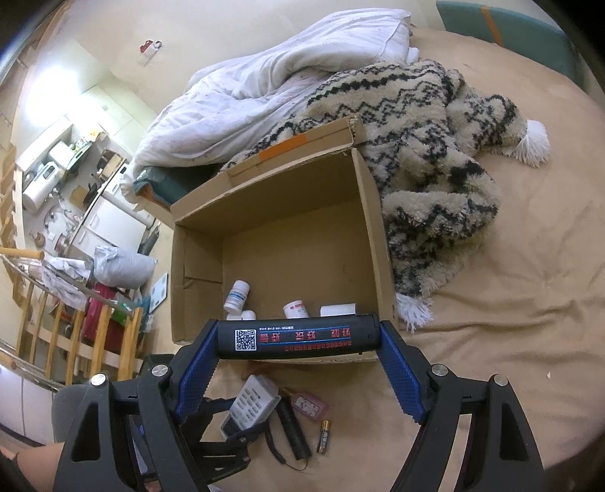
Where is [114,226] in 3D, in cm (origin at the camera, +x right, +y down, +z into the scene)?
(-216.7, -42.1, 203.7)

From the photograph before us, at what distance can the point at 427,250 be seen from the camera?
0.242m

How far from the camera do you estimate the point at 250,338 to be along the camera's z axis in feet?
0.327

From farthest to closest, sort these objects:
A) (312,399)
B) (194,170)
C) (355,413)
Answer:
(194,170), (312,399), (355,413)

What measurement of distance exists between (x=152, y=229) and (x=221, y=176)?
2.555 m

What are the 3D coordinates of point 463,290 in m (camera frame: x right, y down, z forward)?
(0.182, 0.031, 0.213)

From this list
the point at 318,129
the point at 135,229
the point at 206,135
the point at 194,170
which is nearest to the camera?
the point at 318,129

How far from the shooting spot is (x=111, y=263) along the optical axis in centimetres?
145.2

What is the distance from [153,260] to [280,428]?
7.001 feet

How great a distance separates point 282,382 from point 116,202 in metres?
2.968

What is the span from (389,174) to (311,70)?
0.527m

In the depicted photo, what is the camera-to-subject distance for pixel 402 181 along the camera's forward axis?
25.8 centimetres

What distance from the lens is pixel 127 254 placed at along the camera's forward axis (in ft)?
5.326

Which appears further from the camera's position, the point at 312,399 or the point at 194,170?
the point at 194,170

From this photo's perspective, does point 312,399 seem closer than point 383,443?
No

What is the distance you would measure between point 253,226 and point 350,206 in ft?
0.520

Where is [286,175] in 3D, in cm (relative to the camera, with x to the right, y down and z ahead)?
(-1.5, -9.2, 23.4)

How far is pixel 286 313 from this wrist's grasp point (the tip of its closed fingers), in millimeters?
165

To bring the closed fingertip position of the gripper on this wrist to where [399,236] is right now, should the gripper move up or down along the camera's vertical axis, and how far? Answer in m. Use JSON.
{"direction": "up", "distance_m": 0.066}

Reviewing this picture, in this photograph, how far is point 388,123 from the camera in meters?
0.303

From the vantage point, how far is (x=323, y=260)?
0.303 metres

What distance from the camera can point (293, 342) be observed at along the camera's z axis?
9.9cm

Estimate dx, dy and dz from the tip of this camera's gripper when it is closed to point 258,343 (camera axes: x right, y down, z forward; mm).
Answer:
(-20, -1, -30)

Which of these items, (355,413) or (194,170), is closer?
(355,413)

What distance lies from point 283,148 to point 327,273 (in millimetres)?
250

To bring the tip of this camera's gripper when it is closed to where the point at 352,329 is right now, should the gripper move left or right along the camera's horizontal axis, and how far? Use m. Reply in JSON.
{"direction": "right", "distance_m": 0.023}

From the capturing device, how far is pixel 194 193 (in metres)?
0.369
